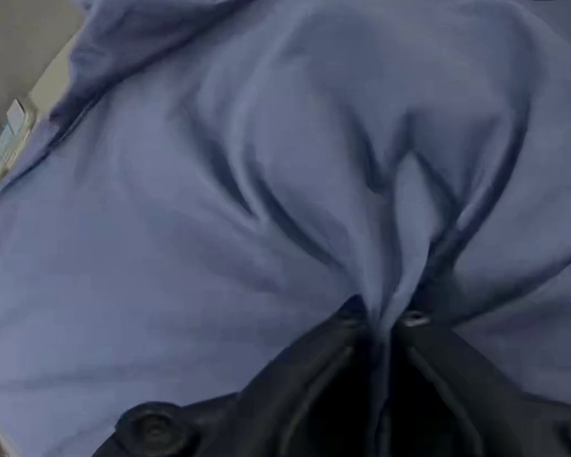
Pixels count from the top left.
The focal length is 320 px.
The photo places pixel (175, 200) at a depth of 15.0 cm.
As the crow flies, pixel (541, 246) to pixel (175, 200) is 15.7 cm.
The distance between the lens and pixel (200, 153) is 14.4 cm.
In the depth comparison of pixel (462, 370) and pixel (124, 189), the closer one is pixel (462, 370).
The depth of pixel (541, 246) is 8.7 cm.
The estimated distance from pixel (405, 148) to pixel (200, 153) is 9.1 cm.
